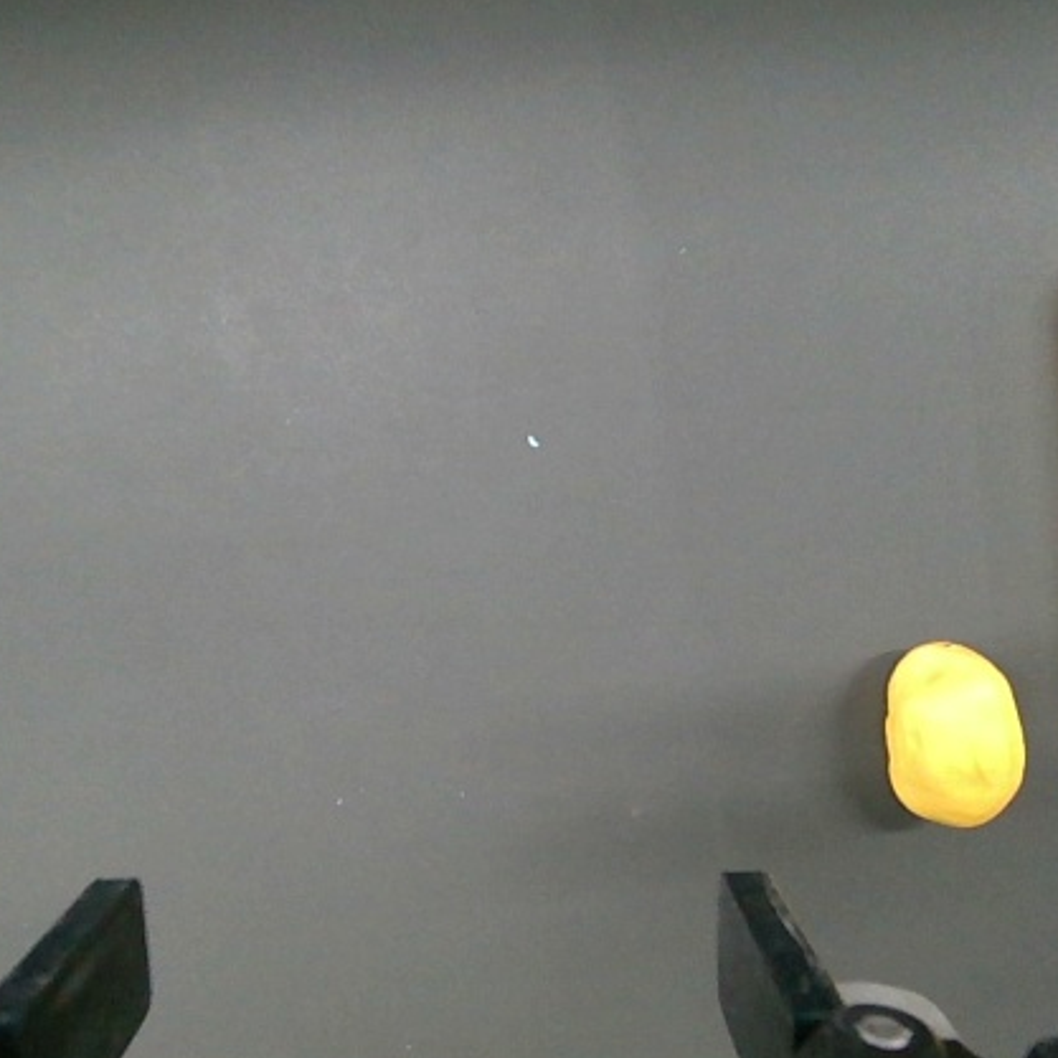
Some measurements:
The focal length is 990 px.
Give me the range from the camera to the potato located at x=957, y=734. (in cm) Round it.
About 46 centimeters.
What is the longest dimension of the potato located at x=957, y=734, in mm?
My estimate is 89 millimeters.
